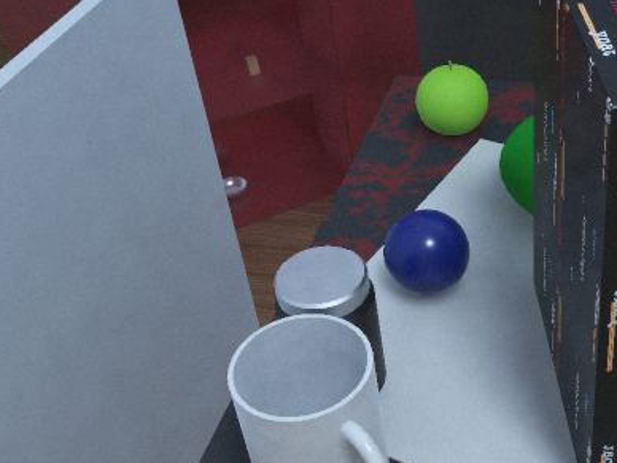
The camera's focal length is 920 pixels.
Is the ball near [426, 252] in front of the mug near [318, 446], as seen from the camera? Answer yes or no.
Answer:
no
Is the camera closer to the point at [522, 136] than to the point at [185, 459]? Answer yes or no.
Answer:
yes
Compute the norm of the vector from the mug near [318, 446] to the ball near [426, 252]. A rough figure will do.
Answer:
202 millimetres
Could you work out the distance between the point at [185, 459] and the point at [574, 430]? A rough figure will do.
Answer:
704 millimetres
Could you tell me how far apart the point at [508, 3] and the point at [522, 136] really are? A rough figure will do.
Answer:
286 millimetres
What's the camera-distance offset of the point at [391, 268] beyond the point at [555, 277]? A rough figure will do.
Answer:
107 millimetres
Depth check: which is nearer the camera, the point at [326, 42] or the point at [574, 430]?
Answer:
the point at [574, 430]
